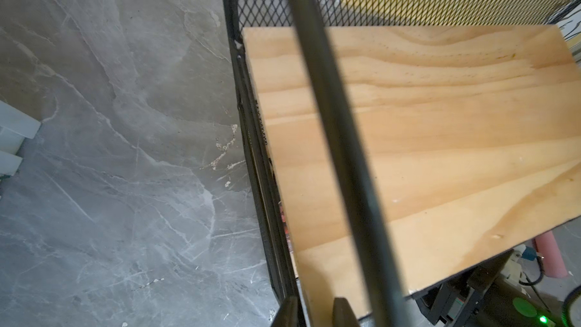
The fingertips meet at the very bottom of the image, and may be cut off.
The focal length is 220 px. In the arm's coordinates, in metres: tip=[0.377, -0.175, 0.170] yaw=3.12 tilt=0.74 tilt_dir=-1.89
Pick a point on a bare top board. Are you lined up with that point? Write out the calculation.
Bare top board: pixel (418, 134)
Where the gripper would land if lowered straight down: (309, 311)
Error right in the image ≈ 0.065 m
Error up in the image ≈ 0.086 m
Image right, in the arm's axes = (cos(yaw), sin(yaw)) = (cos(3.12), sin(3.12)) = (-1.000, 0.022)
Image up, in the arm's axes = (-sin(yaw), cos(yaw)) = (-0.022, -1.000)
Move = error right · image right + error up · image up = 0.065 · (-1.000, 0.022) + 0.086 · (-0.022, -1.000) = (-0.067, -0.085) m
Goal = tip + move = (0.377, -0.175) + (-0.067, -0.085) = (0.310, -0.260) m
Length of the move = √((-0.067)² + (-0.085)²) = 0.108 m
Lined up (within 0.02 m)? 0.108 ≥ 0.02, so no
